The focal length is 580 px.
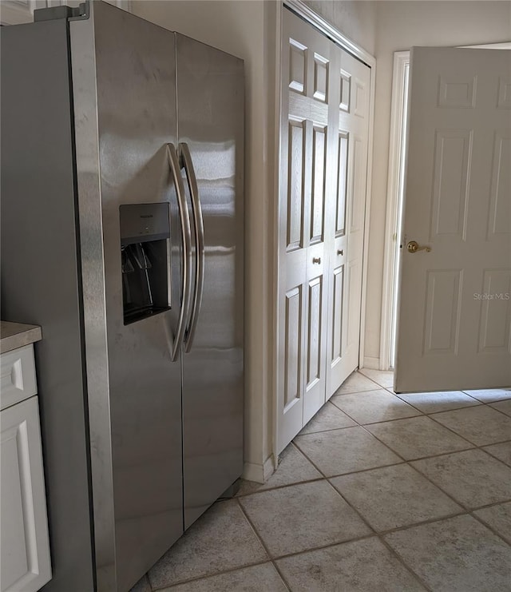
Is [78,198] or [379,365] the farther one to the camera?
[379,365]

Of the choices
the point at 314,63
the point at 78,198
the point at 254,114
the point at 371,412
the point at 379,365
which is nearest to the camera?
the point at 78,198

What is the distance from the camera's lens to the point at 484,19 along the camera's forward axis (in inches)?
141

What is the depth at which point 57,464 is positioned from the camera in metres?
1.76

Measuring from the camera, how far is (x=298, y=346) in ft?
9.61

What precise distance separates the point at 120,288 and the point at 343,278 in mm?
2187

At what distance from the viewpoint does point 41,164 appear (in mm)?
1602

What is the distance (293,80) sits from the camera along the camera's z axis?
2578 millimetres

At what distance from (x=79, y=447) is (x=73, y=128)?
3.01 feet

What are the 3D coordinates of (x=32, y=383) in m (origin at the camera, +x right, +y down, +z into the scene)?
(-0.66, 0.26, 1.70)

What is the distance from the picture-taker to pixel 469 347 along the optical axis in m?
3.76

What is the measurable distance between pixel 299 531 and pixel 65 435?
1.06m

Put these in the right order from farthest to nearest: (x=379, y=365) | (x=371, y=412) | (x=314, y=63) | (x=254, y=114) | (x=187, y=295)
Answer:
1. (x=379, y=365)
2. (x=371, y=412)
3. (x=314, y=63)
4. (x=254, y=114)
5. (x=187, y=295)

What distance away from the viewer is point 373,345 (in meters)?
4.21

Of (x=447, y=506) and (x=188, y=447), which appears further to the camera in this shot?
(x=447, y=506)

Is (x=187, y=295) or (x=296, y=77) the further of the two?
(x=296, y=77)

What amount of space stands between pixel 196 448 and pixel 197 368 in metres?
0.30

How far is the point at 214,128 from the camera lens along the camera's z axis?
2.06m

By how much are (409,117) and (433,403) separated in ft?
5.77

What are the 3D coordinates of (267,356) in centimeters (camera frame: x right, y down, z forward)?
(5, 27, 257)

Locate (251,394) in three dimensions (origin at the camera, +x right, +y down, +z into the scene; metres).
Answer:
(-0.02, 0.44, 2.57)

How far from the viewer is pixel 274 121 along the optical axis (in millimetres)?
2396

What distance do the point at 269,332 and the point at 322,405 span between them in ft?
3.53
